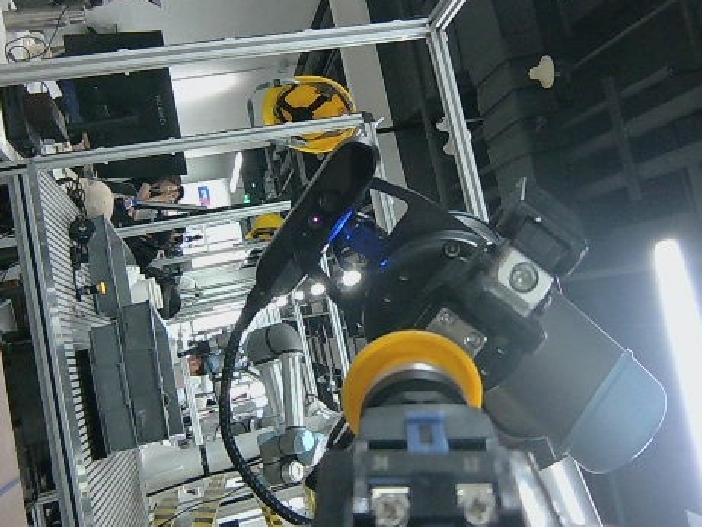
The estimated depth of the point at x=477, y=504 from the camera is 0.12 m.
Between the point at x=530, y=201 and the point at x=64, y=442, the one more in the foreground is the point at x=530, y=201.
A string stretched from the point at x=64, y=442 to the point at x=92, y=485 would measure 0.18 m.
